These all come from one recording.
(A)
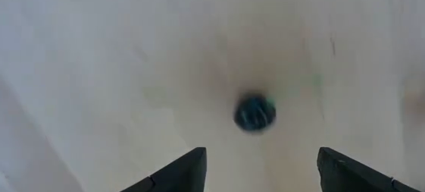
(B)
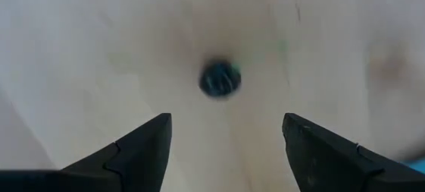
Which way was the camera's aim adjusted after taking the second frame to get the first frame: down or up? up
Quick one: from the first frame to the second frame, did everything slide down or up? up
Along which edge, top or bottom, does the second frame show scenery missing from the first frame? bottom
